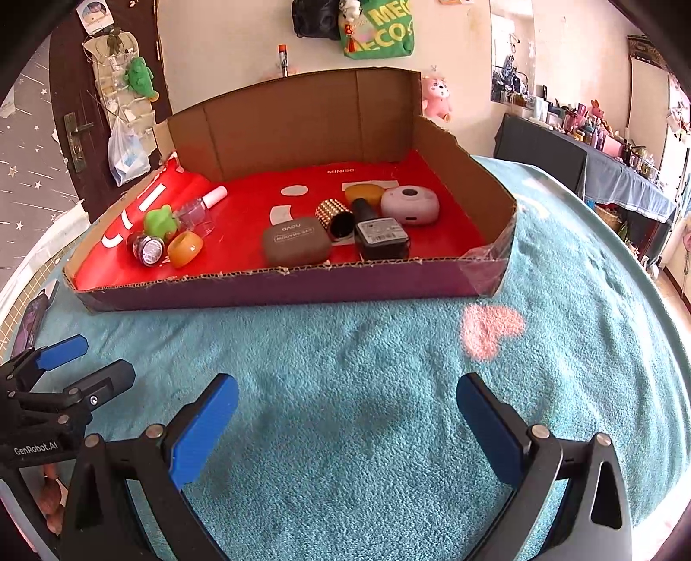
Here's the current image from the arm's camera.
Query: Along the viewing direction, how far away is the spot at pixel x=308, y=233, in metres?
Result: 0.185 metres.
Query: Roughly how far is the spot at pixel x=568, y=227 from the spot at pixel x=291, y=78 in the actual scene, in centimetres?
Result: 37.9 centimetres.
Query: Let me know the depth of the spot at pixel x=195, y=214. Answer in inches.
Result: 9.9 inches.
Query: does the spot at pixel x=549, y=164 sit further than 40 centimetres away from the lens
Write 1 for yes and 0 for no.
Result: 1
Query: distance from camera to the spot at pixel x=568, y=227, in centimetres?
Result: 21.8 centimetres.
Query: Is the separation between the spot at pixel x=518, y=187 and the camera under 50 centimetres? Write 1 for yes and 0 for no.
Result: 1
